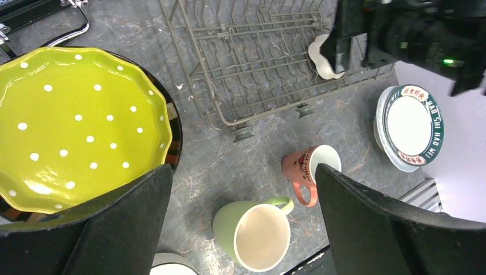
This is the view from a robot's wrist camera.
> To open up the sideways distance to the salmon-pink mug near 301,161, should the arm shift right or left as seen by the wrist camera?
left
> Suppose a sheet of paper hides the photo's left half. Would most of the lime-green dotted plate near 86,134 be hidden?
yes
